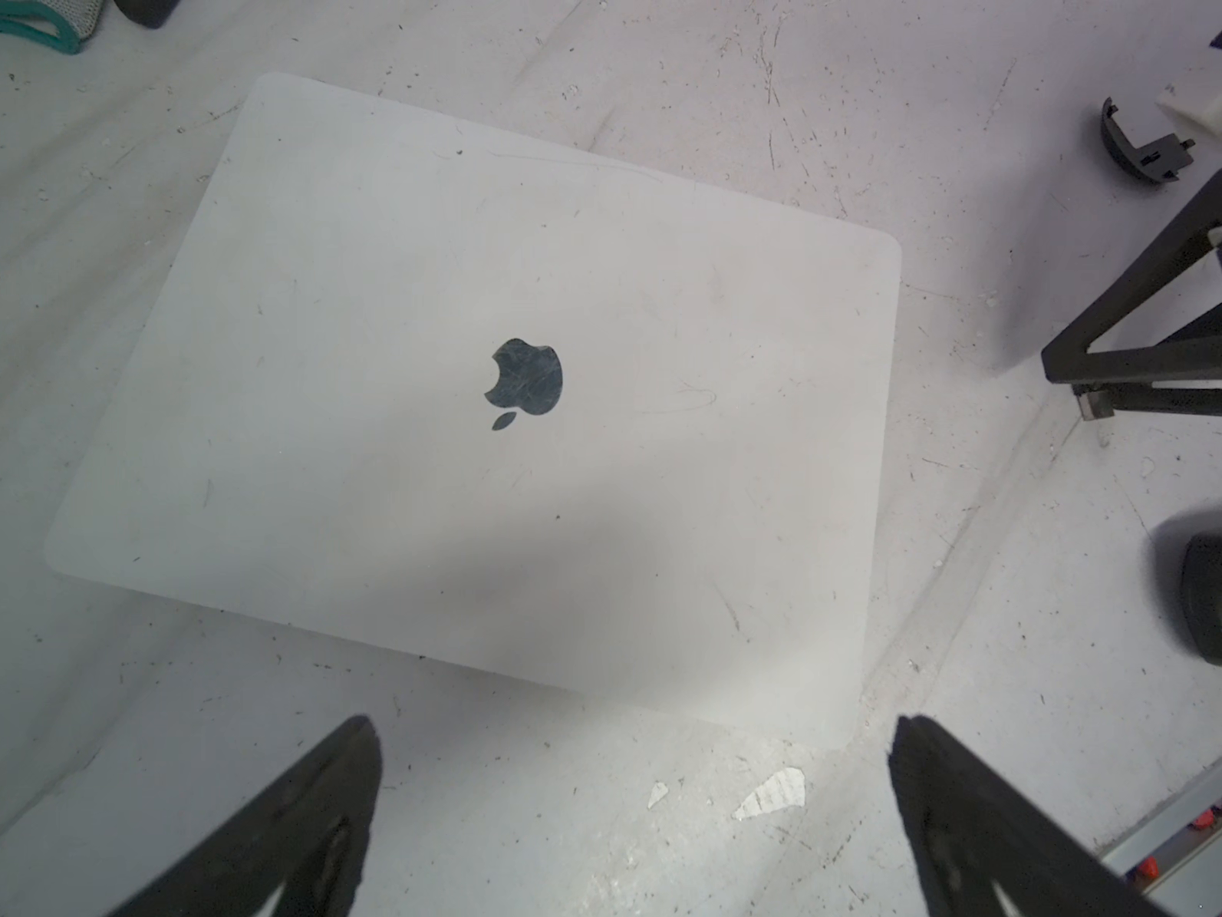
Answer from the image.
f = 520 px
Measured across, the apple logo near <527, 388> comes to 3 cm.
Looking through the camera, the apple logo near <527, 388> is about 21 cm away.
